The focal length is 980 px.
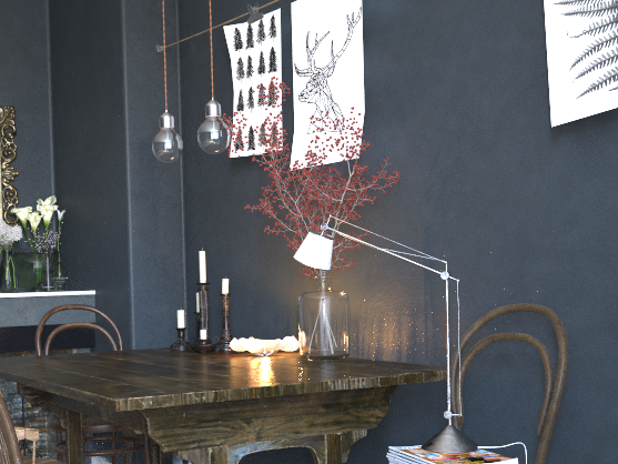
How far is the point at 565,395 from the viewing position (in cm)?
283

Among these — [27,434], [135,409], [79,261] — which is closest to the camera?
[135,409]

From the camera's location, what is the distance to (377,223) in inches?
140

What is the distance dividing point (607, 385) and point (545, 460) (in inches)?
10.6

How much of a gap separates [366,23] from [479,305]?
1146mm

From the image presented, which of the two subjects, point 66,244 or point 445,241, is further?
point 66,244

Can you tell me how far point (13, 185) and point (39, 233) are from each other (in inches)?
12.1

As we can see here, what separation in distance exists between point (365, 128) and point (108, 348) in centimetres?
207

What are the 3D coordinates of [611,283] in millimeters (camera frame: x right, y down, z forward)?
(803, 141, 2700)

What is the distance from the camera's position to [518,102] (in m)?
3.00

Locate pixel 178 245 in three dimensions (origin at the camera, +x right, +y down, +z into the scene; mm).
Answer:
(-652, 69, 4874)

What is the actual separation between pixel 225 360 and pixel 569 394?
1.21m

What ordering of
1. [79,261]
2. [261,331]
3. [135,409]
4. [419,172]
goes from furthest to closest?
[79,261]
[261,331]
[419,172]
[135,409]

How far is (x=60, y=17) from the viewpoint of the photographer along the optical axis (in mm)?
5547

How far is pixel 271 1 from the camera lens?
4.19 meters

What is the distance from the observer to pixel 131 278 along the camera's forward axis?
4.73 meters

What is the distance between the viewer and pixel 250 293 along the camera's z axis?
4339mm

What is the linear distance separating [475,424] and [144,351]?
147cm

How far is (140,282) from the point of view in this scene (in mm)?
4751

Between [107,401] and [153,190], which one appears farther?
[153,190]

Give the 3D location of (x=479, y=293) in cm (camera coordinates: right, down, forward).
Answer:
(53, 19, 312)

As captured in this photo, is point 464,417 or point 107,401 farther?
point 464,417

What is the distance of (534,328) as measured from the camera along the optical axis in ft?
9.61
